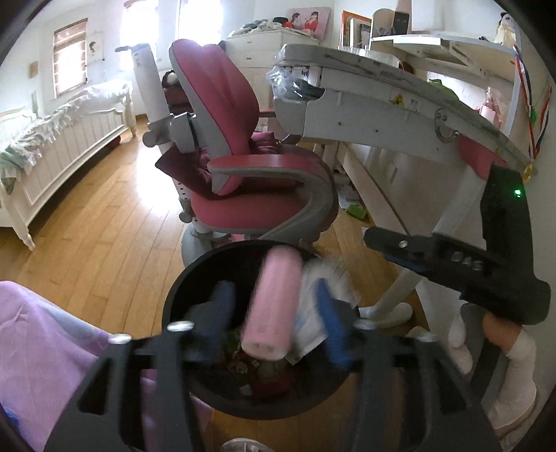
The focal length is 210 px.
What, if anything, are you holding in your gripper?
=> A pink, bottle-like object appears to be held between the gripper jaws.
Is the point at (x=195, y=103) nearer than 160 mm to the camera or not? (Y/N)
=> N
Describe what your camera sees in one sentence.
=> A bedroom with a wood floor, a dark red office chair beside a cluttered white desk, a white bed in the background, and a round black bin below the blurry gripper jaws, with a pink object in front of them.
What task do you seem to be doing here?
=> It looks like a pink object is being put into or taken out of a round black bin.
